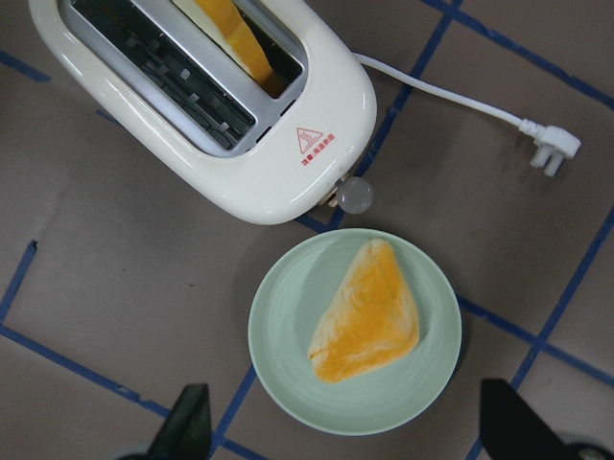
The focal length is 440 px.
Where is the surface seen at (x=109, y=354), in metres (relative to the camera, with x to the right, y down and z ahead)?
(-0.207, 0.130, 0.451)

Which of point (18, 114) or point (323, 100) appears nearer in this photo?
point (323, 100)

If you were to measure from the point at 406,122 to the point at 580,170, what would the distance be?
0.579 feet

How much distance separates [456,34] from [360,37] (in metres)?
0.090

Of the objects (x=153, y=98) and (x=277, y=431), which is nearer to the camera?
(x=153, y=98)

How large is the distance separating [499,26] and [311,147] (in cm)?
25.4

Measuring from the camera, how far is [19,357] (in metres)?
0.451

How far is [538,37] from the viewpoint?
1.358 feet

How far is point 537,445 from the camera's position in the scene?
0.364ft

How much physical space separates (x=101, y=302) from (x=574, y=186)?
48.1cm

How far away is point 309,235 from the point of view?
435 mm

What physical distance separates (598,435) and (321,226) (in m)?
0.366

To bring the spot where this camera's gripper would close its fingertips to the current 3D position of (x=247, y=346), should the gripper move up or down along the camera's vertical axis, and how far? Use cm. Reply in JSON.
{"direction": "down", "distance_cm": 6.2}

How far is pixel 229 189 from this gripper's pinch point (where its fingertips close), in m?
0.172

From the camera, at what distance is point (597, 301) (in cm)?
44.4

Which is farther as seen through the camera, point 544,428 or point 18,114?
point 18,114

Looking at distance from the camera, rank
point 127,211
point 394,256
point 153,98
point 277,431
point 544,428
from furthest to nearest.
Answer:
1. point 277,431
2. point 127,211
3. point 394,256
4. point 153,98
5. point 544,428

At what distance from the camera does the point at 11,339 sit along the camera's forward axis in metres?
0.449

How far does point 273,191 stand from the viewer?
0.965 feet

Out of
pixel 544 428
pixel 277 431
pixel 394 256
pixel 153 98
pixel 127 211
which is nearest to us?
pixel 544 428

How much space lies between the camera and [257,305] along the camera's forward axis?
0.418 meters

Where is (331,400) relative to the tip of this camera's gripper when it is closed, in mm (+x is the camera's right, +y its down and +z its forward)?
(8, 113, 282)

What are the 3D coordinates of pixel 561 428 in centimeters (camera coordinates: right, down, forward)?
(26.0, 21.2, 46.1)

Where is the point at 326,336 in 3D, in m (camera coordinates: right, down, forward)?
(0.013, 0.105, 0.423)

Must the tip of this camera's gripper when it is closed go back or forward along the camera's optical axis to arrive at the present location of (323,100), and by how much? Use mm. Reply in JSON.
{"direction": "forward", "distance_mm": 126}

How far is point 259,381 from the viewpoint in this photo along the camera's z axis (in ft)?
1.497

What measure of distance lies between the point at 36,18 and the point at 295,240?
26.6cm
